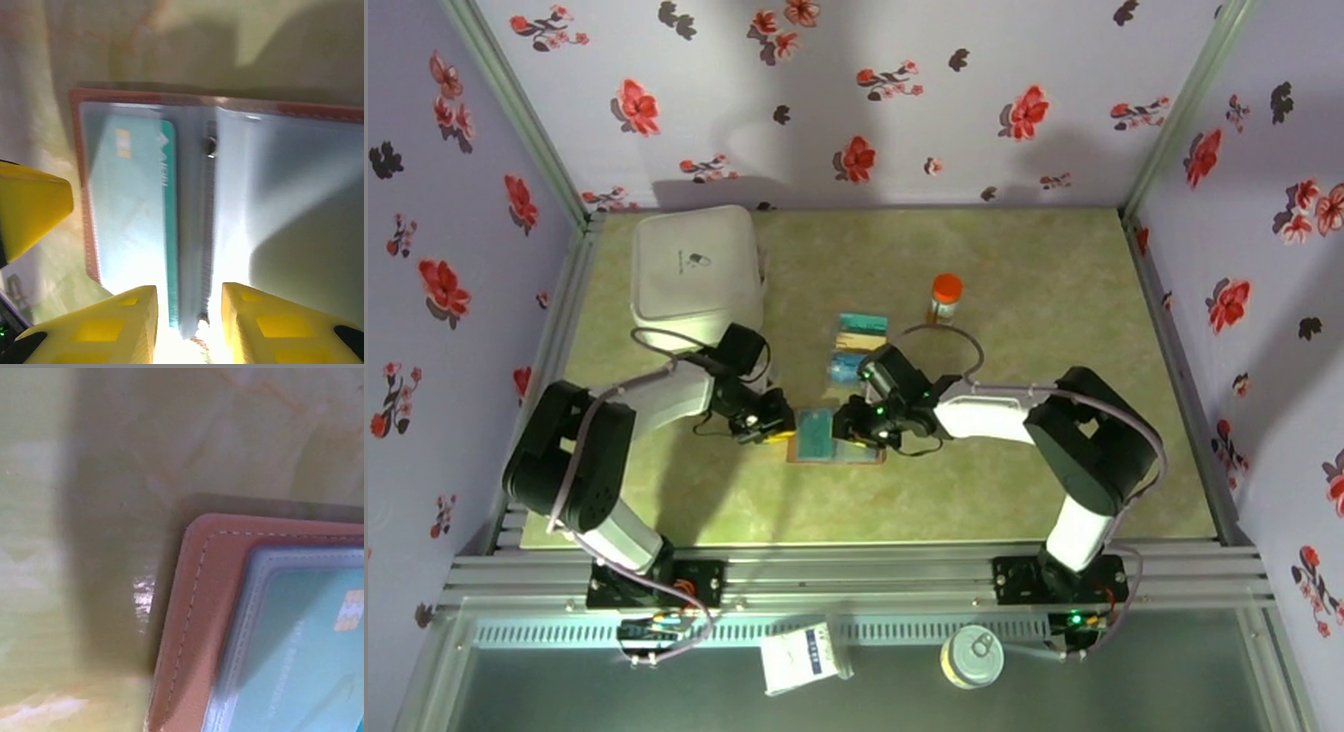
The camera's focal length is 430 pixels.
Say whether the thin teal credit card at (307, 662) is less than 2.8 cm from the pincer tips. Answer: no
